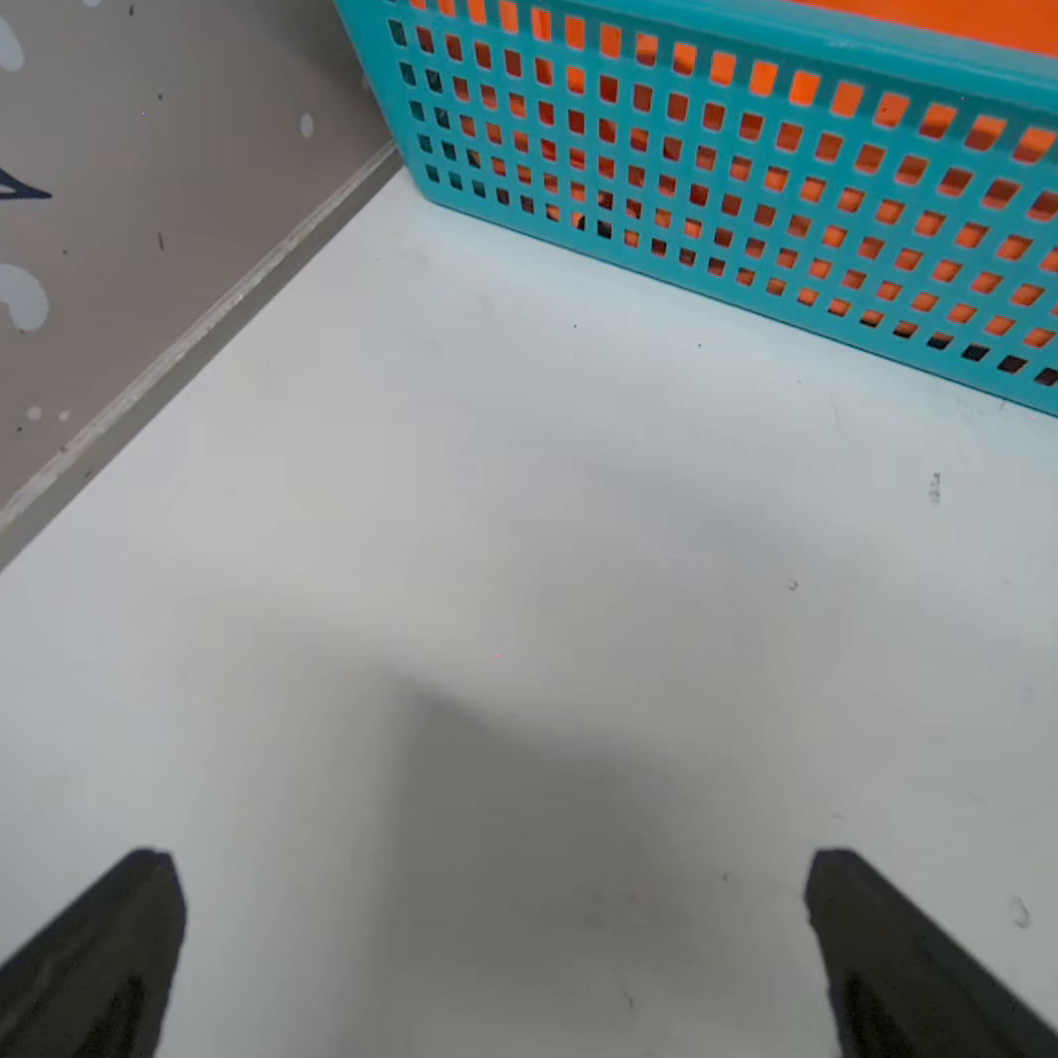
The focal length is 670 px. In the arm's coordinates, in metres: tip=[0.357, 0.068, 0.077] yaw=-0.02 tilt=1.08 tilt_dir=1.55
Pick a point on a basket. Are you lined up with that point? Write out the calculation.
Basket: pixel (795, 203)
Where the gripper would land, going straight down: (499, 924)
Gap right in the image ≈ 0.087 m
Gap up in the image ≈ 0.167 m
Image right, in the arm's axes = (cos(yaw), sin(yaw)) = (cos(-0.02), sin(-0.02)) = (1.000, -0.020)
Image up, in the arm's axes = (-sin(yaw), cos(yaw)) = (0.020, 1.000)
Move = gap right × image right + gap up × image up = 0.087 × (1.000, -0.020) + 0.167 × (0.020, 1.000) = (0.090, 0.165) m
Target = tip + move = (0.357, 0.068) + (0.090, 0.165) = (0.447, 0.233) m
Distance to move = √(0.090² + 0.165²) = 0.188 m
Lined up (within 0.02 m)? 0.188 ≥ 0.02, so no
